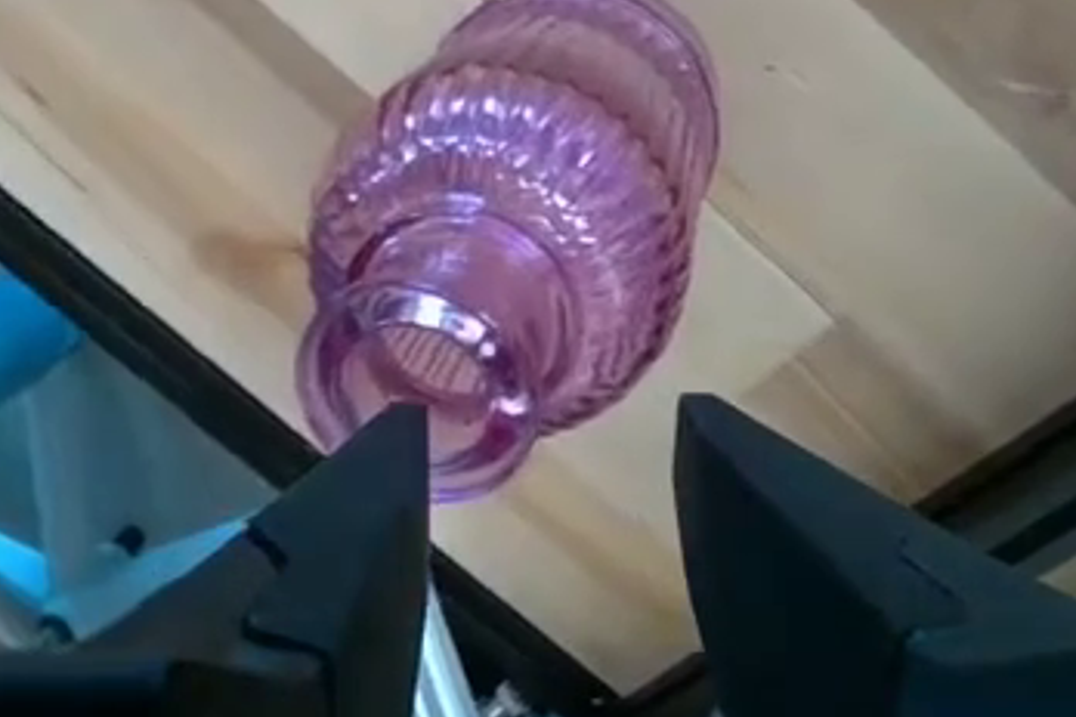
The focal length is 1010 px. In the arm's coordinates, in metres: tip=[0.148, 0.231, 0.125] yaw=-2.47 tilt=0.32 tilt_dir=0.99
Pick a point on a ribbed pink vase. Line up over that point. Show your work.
Ribbed pink vase: pixel (511, 190)
Going straight down, the gripper lands at: (609, 305)
Gap right in the image ~ -0.015 m
Gap up in the image ~ 0.015 m
Image right, in the arm's axes = (cos(yaw), sin(yaw)) = (cos(-2.47), sin(-2.47)) = (-0.783, -0.622)
Image up, in the arm's axes = (-sin(yaw), cos(yaw)) = (0.622, -0.783)
Move = gap right * image right + gap up * image up = -0.015 * (-0.783, -0.622) + 0.015 * (0.622, -0.783) = (0.021, -0.002) m
Target = tip + move = (0.148, 0.231) + (0.021, -0.002) = (0.169, 0.229) m
Distance to move = sqrt(0.021**2 + (-0.002)**2) = 0.021 m
Lined up before moving (within 0.02 m)? 0.021 >= 0.02, so no
